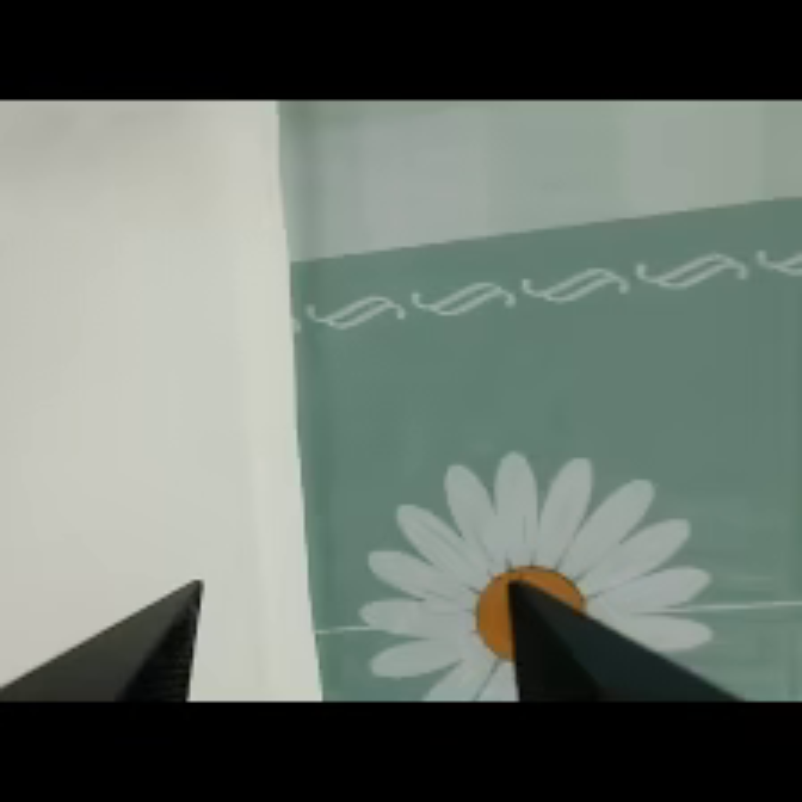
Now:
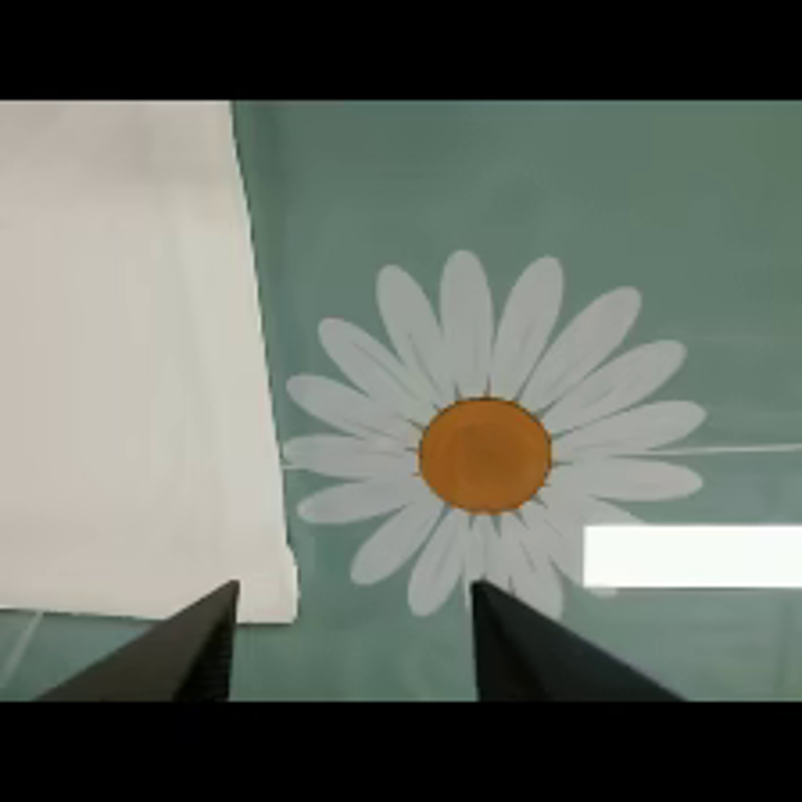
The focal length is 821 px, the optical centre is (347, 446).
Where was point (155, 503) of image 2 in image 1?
[245, 662]
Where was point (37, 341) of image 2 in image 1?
[157, 525]
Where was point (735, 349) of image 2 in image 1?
[729, 526]
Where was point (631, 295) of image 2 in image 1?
[646, 485]
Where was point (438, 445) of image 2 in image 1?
[491, 607]
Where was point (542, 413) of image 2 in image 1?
[578, 579]
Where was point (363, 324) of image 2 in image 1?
[432, 508]
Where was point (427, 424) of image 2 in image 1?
[483, 589]
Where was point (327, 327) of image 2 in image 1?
[404, 512]
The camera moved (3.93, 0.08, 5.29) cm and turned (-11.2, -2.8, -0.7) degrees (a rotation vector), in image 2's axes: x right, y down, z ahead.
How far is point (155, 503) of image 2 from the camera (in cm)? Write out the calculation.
Match in image 1: (245, 662)
Lens distortion: small
Corrected for the turn = (245, 662) rotated by (11.2, 2.8, 0.7) degrees = (287, 495)
Shift in x = 287 - 155 = 132 px
Pixels from centre = 287 - 347 = -60 px
Depth = (focal length * move right - pixels from centre * move ahead) / shift = (821 * 3.93 - (-60) * 5.29) / 132 = (3226.53 - (-317.4)) / 132 = 3543.93 / 132 = 26.8 cm
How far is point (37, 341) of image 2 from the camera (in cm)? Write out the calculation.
Match in image 1: (157, 525)
Lens distortion: small
Corrected for the turn = (157, 525) rotated by (11.2, 2.8, 0.7) degrees = (199, 362)
Shift in x = 199 - 37 = 162 px
Pixels from centre = 199 - 347 = -148 px
Depth = (focal length * move right - pixels from centre * move ahead) / shift = (821 * 3.93 - (-148) * 5.29) / 162 = (3226.53 - (-782.92)) / 162 = 4009.45 / 162 = 24.7 cm
